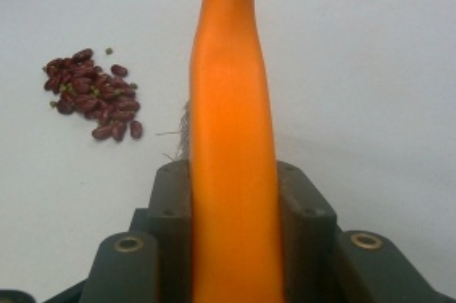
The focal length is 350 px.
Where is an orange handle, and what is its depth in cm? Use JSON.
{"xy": [237, 297], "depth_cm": 7.8}
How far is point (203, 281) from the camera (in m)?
0.080
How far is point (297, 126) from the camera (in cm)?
20.7
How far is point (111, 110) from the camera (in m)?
0.244
